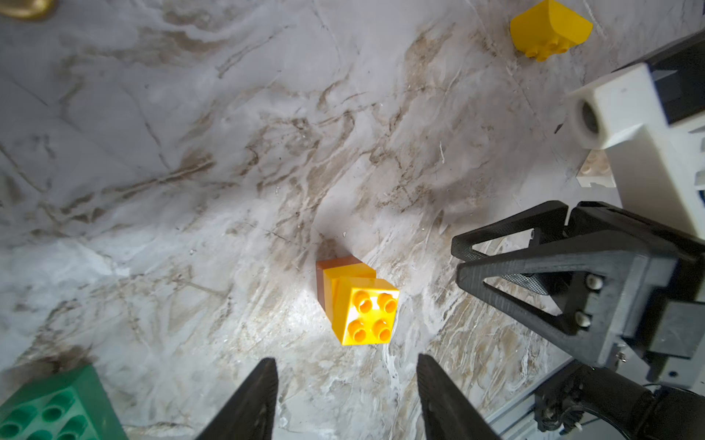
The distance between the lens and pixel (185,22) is 0.138 metres.
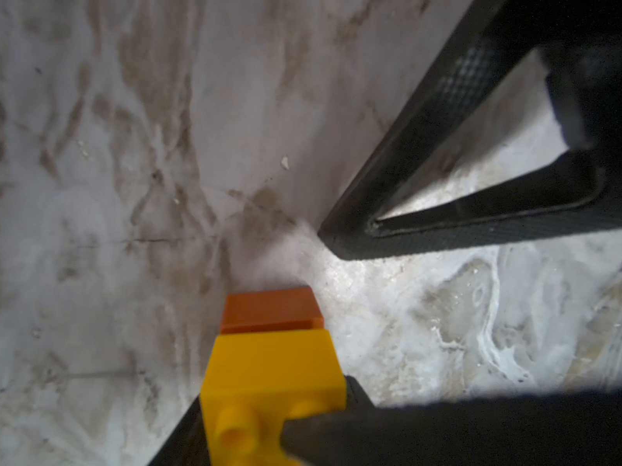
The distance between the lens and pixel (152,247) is 0.082 metres.
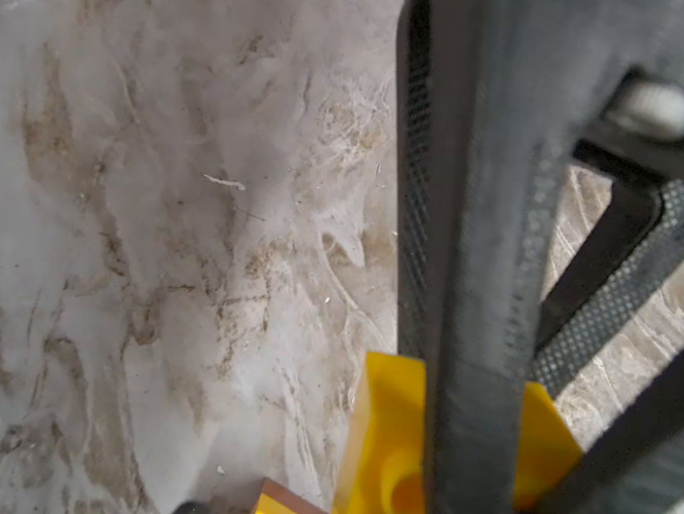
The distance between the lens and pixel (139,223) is 0.235 metres.
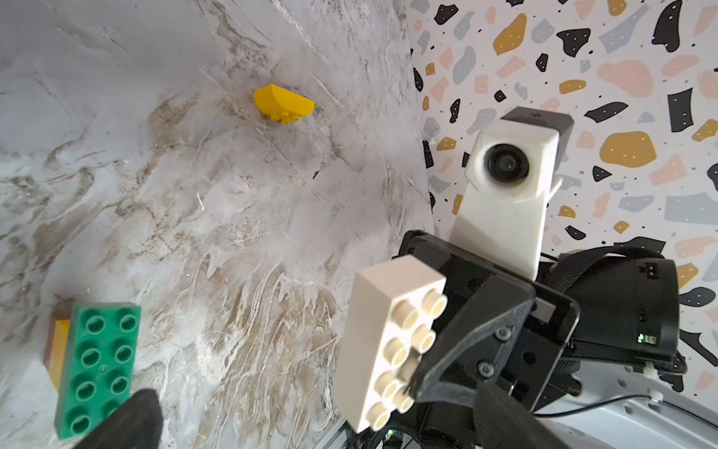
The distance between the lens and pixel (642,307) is 0.225 metres.
